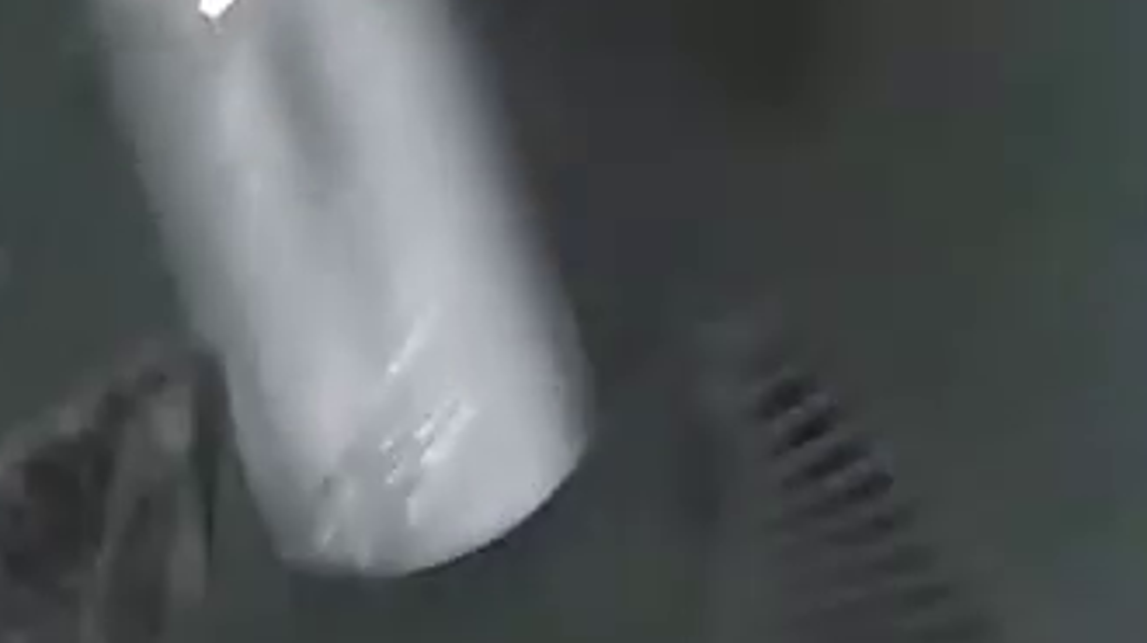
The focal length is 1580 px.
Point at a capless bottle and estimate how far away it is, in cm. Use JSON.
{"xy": [328, 217], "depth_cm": 21.7}
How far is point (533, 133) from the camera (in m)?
0.242
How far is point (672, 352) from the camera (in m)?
0.256
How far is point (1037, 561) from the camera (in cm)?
28.3
